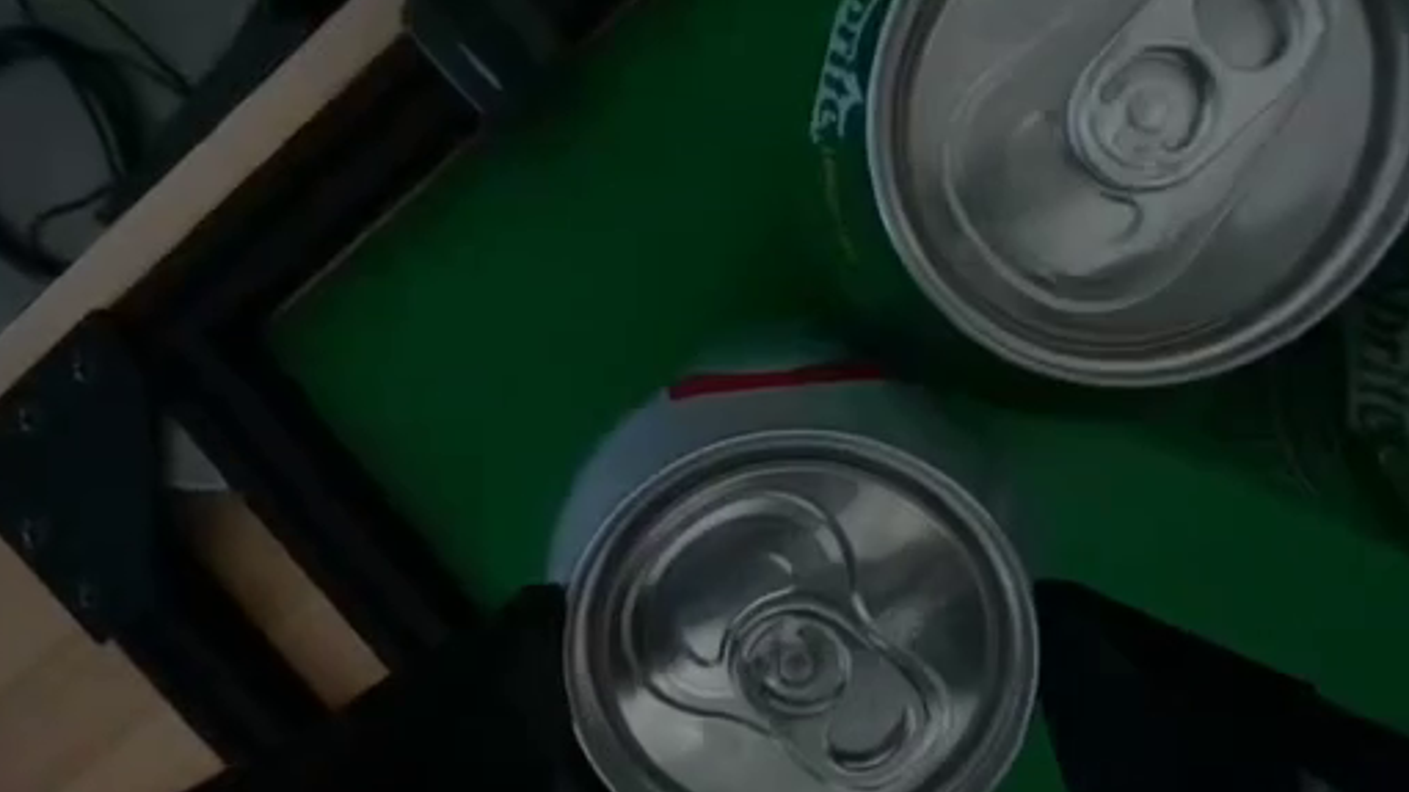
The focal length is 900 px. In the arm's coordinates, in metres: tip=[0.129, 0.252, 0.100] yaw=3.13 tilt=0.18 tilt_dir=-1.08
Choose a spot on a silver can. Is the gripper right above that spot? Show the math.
Silver can: pixel (801, 652)
Going straight down, the gripper lands at: (792, 628)
Gap right in the picture ≈ 0.001 m
Gap up in the picture ≈ 0.000 m
Picture right, in the arm's axes = (cos(yaw), sin(yaw)) = (cos(3.13), sin(3.13)) = (-1.000, 0.012)
Picture up, in the arm's axes = (-sin(yaw), cos(yaw)) = (-0.012, -1.000)
Move = gap right × picture right + gap up × picture up = 0.001 × (-1.000, 0.012) + 0.000 × (-0.012, -1.000) = (-0.001, 0.000) m
Goal = tip + move = (0.129, 0.252) + (-0.001, 0.000) = (0.128, 0.252) m
Distance to move = √((-0.001)² + 0.000²) = 0.001 m
Lined up (within 0.02 m)? 0.001 < 0.02, so yes
